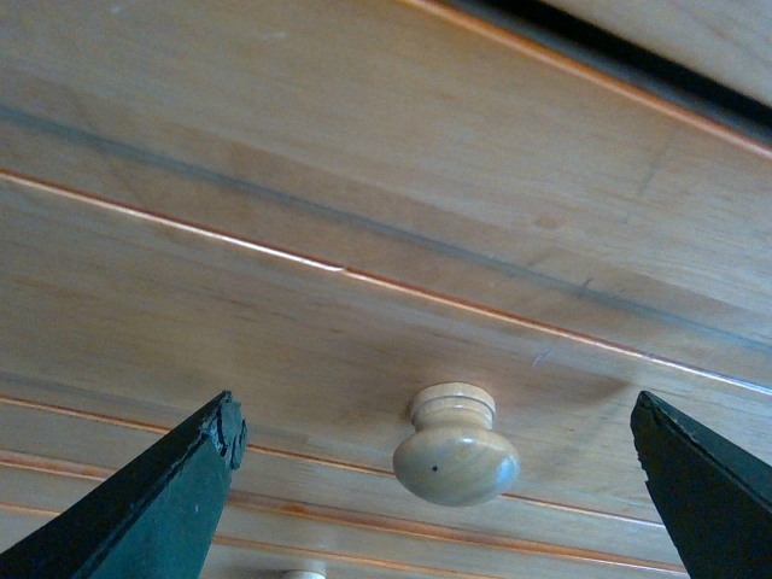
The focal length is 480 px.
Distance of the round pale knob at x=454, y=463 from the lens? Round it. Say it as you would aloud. Four inches.
